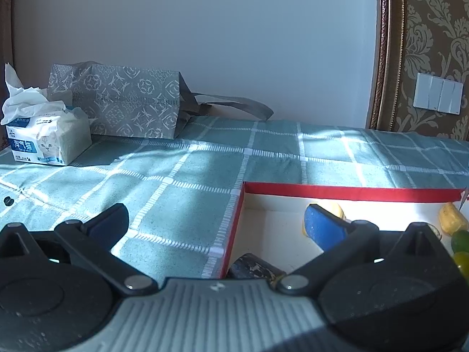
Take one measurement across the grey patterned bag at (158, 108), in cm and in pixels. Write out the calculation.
True size ≈ 11.5 cm
Endpoints: (156, 137), (163, 70)
Size in pixels = √((163 - 156)² + (137 - 70)²) = 67 px
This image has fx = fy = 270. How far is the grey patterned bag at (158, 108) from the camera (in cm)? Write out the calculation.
Distance = focal length × true size / size in pixels = 270 × 11.5 / 67 = 46.3 cm
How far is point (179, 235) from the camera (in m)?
0.256
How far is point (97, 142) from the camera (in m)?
0.461
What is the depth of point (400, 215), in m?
0.249
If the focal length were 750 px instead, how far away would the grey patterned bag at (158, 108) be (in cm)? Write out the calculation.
Distance = focal length × true size / size in pixels = 750 × 11.5 / 67 = 128.7 cm
